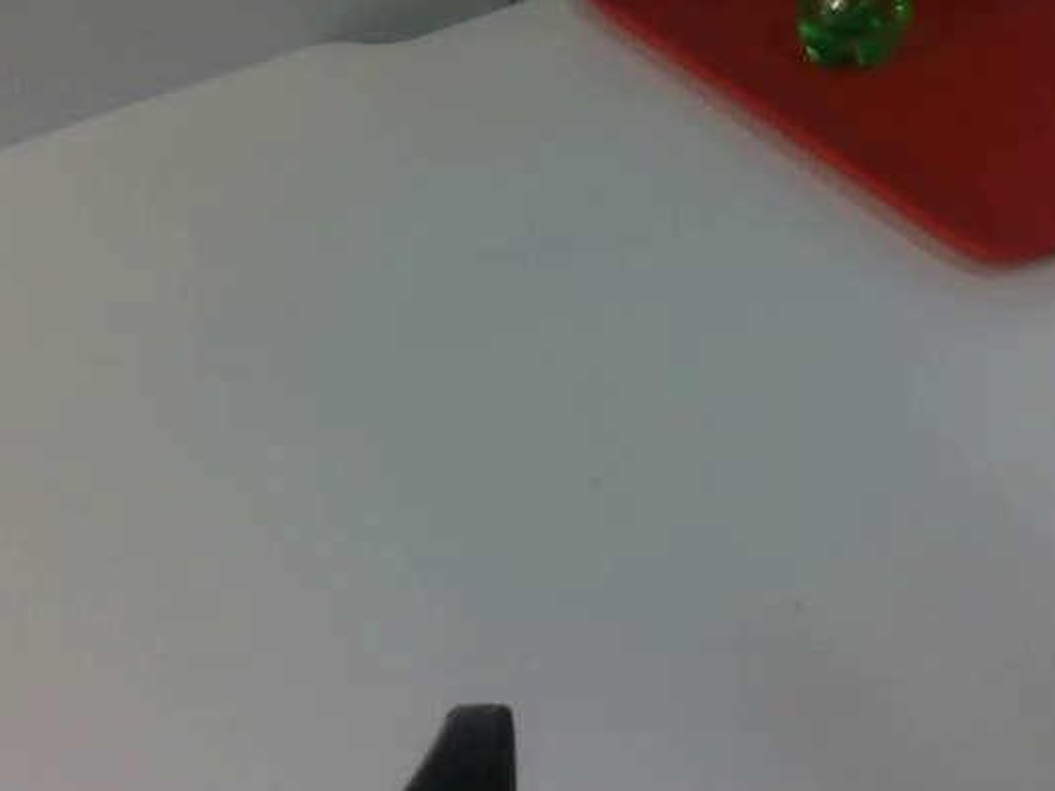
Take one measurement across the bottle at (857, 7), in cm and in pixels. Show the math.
True size ≈ 6.0 cm
Opposite edges: (798, 7), (912, 7)
Size in pixels = 912 - 798 = 114 px
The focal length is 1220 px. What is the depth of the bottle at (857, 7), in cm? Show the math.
Distance = focal length · true size / size in pixels = 1220 · 6.0 / 114 = 64.2 cm
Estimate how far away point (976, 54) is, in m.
0.675
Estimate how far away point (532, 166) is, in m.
0.647
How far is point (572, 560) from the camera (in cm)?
47.9
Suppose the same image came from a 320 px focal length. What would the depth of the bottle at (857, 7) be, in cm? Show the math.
Distance = focal length · true size / size in pixels = 320 · 6.0 / 114 = 16.8 cm
